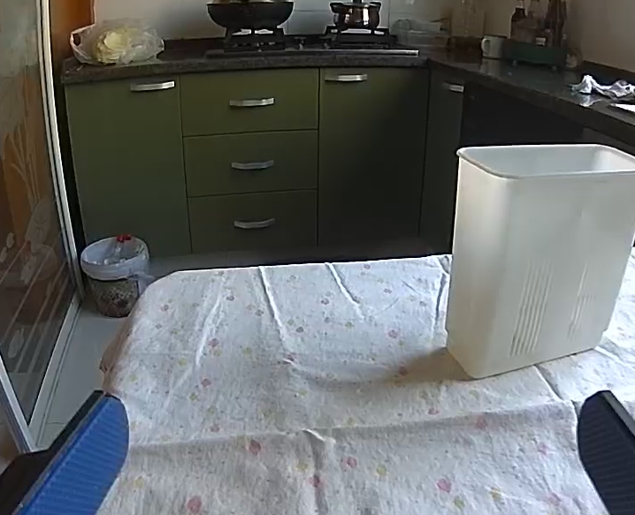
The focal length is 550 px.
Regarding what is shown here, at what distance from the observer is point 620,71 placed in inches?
61.56

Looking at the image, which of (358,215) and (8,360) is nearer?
(8,360)

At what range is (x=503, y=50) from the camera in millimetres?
1914

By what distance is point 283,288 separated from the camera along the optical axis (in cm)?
51.5

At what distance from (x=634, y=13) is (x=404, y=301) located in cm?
162.4

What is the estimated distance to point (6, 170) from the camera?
124.0cm

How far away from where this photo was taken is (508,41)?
6.173 feet

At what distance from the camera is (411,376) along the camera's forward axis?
393 mm

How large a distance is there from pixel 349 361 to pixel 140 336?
0.175 m

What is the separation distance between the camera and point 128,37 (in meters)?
1.695

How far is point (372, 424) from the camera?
35.0 cm

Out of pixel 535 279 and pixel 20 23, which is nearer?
pixel 535 279

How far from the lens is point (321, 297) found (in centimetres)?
50.2

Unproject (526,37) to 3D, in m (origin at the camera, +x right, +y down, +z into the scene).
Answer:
(0.774, -0.825, 1.812)

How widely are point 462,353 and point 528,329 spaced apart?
52mm

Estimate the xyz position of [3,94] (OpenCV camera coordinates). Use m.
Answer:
(-0.822, -0.415, 1.203)

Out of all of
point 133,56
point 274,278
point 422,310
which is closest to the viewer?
point 422,310

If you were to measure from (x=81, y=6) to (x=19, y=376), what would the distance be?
4.852ft

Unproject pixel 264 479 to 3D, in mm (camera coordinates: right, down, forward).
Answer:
(-33, 132, 305)

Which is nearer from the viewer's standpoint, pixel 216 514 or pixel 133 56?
pixel 216 514

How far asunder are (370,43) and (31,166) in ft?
4.276

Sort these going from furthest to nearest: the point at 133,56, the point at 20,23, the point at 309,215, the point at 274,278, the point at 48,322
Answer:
1. the point at 309,215
2. the point at 133,56
3. the point at 48,322
4. the point at 20,23
5. the point at 274,278

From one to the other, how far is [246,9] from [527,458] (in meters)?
1.853
